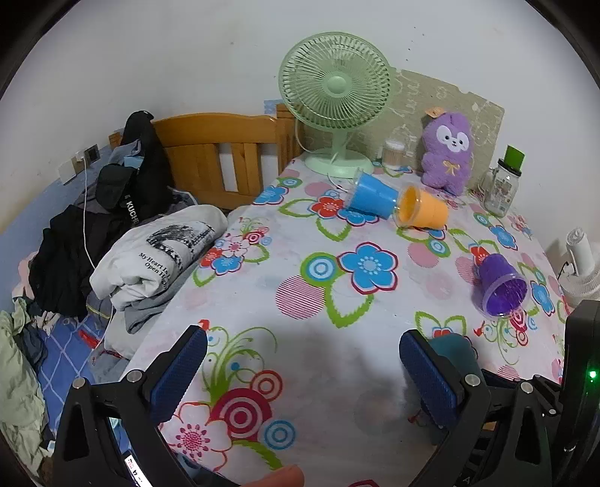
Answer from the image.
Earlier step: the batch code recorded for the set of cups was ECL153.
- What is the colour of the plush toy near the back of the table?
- The plush toy is purple.
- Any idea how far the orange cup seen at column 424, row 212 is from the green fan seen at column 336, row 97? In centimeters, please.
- Straight line: 25.5 centimetres.
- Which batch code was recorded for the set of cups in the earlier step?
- The batch code recorded for the set of cups was ECL153.
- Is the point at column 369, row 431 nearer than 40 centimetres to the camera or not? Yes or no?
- yes
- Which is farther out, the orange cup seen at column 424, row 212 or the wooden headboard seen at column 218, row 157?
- The wooden headboard, it's more distant.
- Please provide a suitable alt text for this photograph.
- A gripper reaches over a table with a floral cloth holding several cups, a fan and a plush toy, beside a pile of clothing.
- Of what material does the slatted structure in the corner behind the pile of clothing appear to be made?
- The slatted structure appears to be made of wood.
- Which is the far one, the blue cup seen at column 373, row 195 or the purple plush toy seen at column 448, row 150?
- The purple plush toy is more distant.
